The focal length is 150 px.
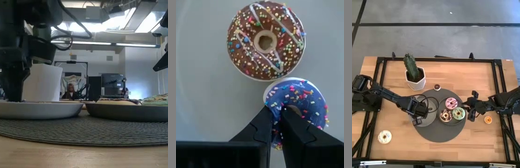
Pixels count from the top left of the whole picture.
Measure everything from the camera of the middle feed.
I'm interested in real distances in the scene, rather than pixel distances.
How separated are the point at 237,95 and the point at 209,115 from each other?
0.026 metres

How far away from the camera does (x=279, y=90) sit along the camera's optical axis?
0.094 meters

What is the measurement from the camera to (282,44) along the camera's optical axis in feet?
0.287

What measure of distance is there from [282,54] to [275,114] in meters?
0.037

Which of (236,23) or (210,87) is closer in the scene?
(236,23)

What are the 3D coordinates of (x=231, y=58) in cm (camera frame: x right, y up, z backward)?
(-1.7, 1.5, -9.1)

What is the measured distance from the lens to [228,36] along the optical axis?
9.0 centimetres

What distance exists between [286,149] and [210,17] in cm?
9.4

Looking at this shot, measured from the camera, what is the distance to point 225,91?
0.108 m

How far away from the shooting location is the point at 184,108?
108 mm

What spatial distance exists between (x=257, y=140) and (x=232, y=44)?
0.057 metres

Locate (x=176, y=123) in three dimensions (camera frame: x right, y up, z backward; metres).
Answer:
(-0.060, -0.028, -0.106)

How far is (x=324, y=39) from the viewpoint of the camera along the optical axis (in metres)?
0.103

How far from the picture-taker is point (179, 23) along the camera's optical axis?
0.100 meters

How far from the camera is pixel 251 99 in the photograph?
0.357ft
